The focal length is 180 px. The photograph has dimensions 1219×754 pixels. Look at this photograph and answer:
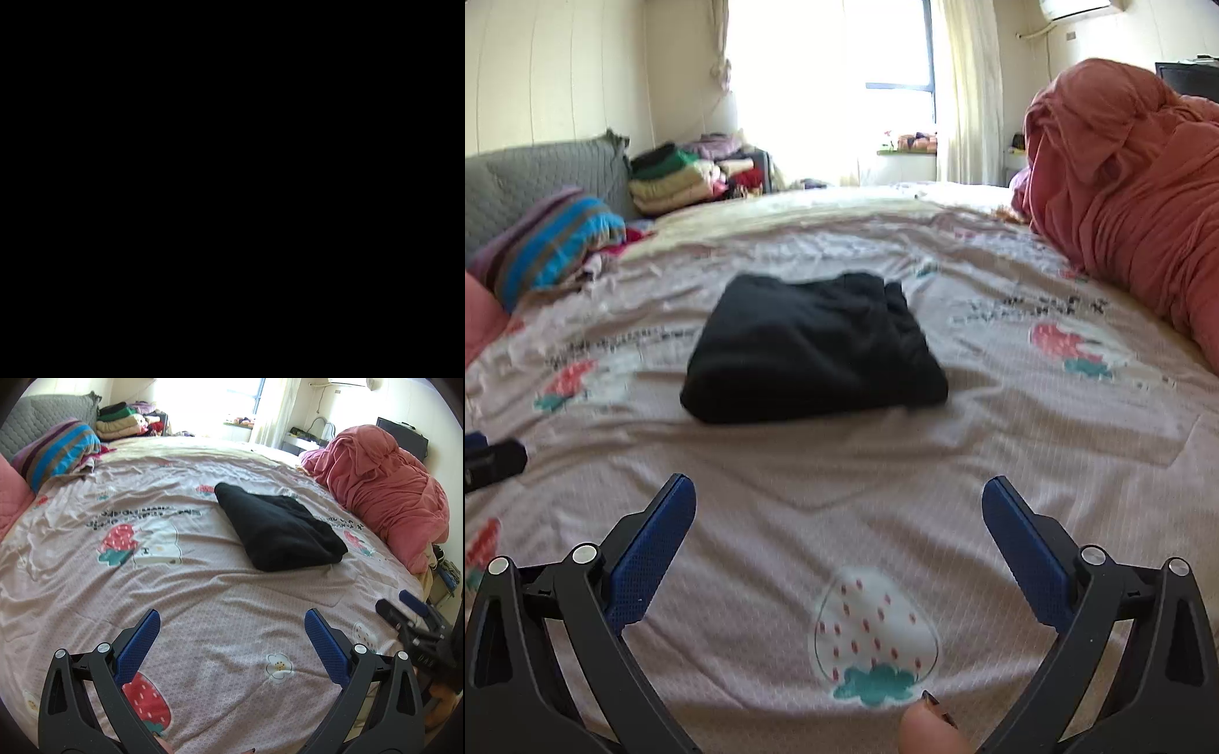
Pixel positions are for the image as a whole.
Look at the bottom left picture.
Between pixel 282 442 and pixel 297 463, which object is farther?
pixel 282 442

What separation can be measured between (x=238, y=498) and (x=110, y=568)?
0.850 ft

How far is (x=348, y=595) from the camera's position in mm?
255

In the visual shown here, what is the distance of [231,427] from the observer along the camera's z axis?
2255 mm

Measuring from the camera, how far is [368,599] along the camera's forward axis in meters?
0.255

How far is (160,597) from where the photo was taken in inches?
7.70

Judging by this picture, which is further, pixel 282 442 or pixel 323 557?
pixel 282 442

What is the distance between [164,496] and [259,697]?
42.6cm

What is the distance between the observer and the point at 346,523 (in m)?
0.500

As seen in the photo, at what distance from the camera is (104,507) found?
0.311m

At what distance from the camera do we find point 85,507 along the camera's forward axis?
1.012 feet

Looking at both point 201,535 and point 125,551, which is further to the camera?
point 201,535

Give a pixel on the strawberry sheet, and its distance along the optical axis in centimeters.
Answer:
(203, 610), 19.8 centimeters

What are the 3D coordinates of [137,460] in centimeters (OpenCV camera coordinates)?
(-37.0, -40.7, 55.4)

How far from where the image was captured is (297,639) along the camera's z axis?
18.7 centimetres

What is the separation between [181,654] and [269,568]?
170mm

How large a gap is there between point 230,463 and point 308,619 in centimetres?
76.6

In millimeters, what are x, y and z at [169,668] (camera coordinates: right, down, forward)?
(-58, 99, 139)
